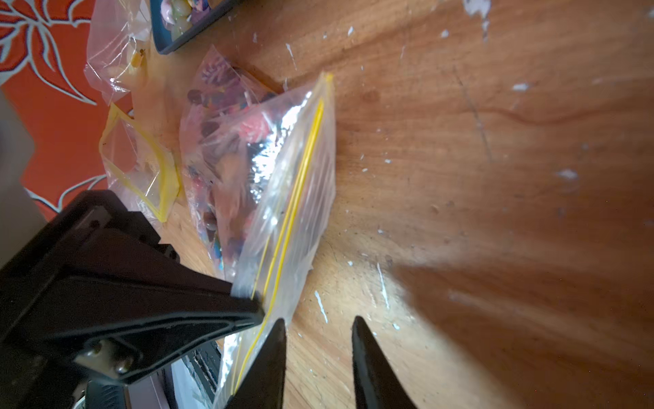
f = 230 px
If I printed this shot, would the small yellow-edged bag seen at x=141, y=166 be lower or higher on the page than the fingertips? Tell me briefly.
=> In the shot, the small yellow-edged bag seen at x=141, y=166 appears higher than the fingertips.
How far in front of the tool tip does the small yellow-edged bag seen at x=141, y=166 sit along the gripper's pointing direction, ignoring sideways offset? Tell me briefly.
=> 240 mm along the approach axis.
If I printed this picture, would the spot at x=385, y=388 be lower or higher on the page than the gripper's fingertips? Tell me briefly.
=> In the picture, the spot at x=385, y=388 appears lower than the gripper's fingertips.
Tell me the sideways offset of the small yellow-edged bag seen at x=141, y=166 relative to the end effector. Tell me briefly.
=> 253 mm left or so.
